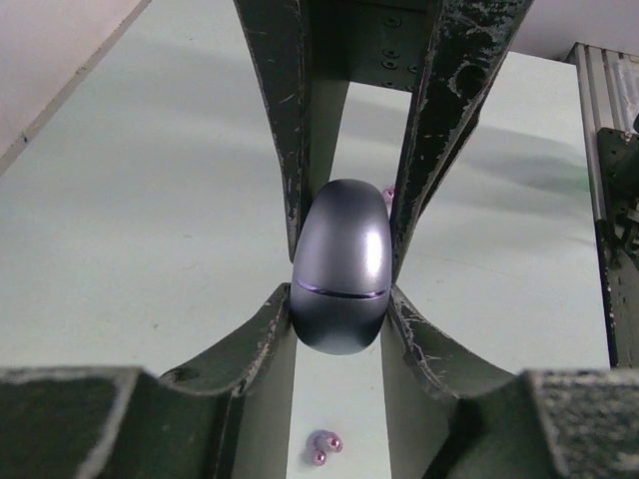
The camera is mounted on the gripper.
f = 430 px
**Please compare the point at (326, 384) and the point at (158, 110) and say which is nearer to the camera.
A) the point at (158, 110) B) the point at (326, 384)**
B) the point at (326, 384)

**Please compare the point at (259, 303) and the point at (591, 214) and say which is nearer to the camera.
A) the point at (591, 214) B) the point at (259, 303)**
B) the point at (259, 303)

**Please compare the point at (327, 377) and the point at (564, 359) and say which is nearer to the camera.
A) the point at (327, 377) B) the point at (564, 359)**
A) the point at (327, 377)

